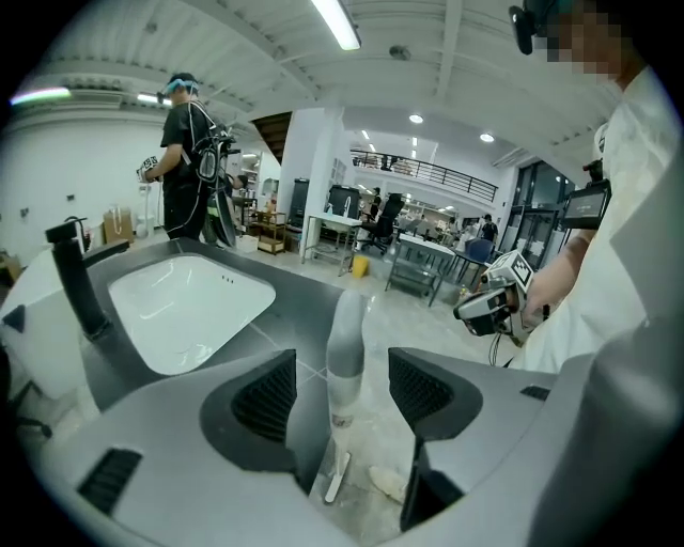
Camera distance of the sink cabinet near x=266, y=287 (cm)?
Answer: Roughly 36 cm.
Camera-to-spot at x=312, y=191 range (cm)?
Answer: Roughly 230 cm.
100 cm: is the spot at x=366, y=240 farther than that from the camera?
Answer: Yes.
